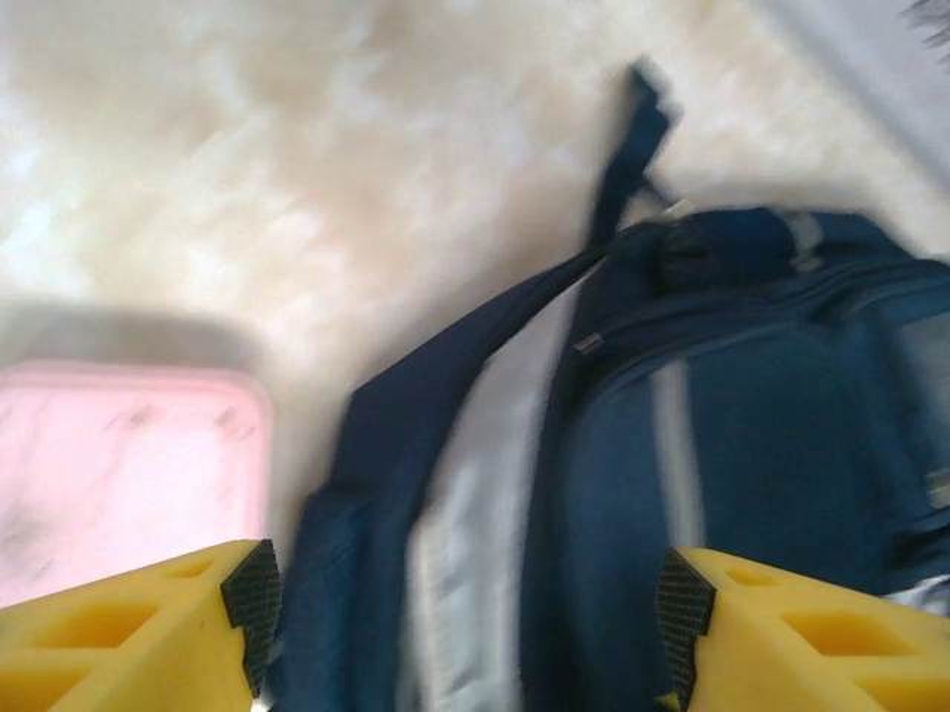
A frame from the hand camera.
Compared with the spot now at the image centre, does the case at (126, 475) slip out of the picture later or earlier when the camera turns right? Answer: Earlier.
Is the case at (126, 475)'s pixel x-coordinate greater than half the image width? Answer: No.
